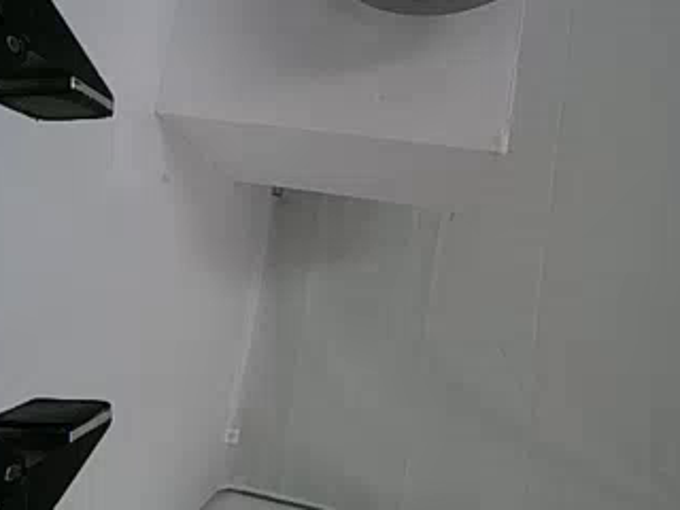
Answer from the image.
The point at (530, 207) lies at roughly 105 centimetres from the camera.
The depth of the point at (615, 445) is 97 centimetres.
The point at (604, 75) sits 108 centimetres from the camera.
